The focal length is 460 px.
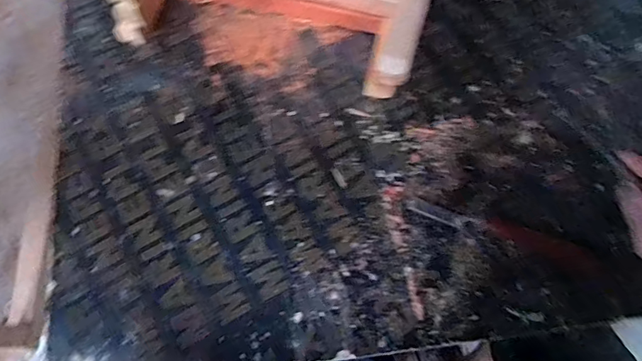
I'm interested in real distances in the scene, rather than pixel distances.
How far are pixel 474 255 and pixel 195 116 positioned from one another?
34.5cm

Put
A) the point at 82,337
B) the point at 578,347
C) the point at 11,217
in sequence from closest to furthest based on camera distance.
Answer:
1. the point at 82,337
2. the point at 578,347
3. the point at 11,217

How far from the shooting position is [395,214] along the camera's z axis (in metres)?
0.50

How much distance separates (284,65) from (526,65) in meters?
0.29

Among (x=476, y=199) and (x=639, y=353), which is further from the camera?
(x=639, y=353)

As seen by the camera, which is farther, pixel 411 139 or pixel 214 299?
pixel 411 139

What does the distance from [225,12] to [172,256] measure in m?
0.31

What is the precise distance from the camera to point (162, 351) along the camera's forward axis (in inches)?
17.76

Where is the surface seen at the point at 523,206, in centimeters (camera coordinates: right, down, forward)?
(21.4, 2.8, 49.7)

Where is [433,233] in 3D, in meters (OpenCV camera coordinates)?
(0.119, 0.056, 0.494)

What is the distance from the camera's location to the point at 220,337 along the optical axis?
456 millimetres

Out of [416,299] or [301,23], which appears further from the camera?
[301,23]

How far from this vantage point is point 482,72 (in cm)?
55.8

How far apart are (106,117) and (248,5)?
0.728 ft

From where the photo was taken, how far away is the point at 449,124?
0.54m

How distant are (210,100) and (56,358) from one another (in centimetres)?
31.6

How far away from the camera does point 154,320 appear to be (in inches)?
18.18

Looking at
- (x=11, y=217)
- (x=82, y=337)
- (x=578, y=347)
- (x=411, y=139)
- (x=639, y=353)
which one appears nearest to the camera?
(x=82, y=337)

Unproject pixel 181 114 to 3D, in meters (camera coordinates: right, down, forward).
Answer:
(-0.163, -0.077, 0.536)

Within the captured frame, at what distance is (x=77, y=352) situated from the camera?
45.1 centimetres

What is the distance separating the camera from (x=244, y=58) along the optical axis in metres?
0.56

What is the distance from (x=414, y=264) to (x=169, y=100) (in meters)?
0.33

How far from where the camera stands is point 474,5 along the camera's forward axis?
0.58m
